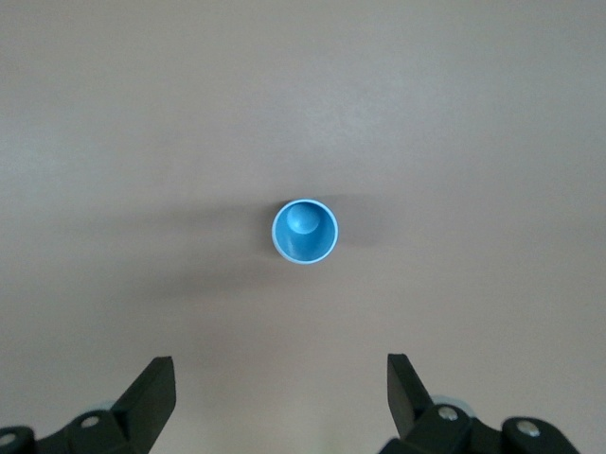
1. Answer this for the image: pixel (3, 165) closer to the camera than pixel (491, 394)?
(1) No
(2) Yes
2
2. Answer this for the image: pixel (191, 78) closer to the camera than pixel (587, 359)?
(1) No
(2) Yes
2
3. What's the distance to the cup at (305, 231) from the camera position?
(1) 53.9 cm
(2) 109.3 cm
1
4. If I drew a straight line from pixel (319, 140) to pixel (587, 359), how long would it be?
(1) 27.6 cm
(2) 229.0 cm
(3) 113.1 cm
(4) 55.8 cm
4
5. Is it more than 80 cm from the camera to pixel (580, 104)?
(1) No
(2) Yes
1
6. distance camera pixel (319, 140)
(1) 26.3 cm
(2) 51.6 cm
2
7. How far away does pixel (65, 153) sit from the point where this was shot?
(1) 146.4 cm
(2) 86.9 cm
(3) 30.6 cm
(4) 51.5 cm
4
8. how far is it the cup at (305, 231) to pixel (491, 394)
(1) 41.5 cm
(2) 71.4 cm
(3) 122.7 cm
1
